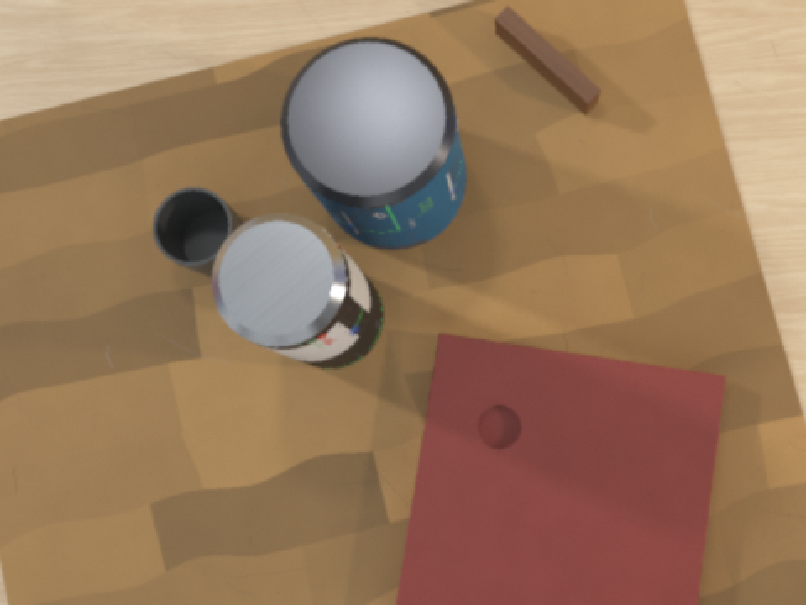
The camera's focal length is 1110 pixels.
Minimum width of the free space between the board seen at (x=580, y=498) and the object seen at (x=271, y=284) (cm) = 2.9
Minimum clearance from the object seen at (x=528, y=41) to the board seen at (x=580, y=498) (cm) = 12.4
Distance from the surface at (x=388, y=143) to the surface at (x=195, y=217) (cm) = 15.5
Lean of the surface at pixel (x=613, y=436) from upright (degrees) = 90
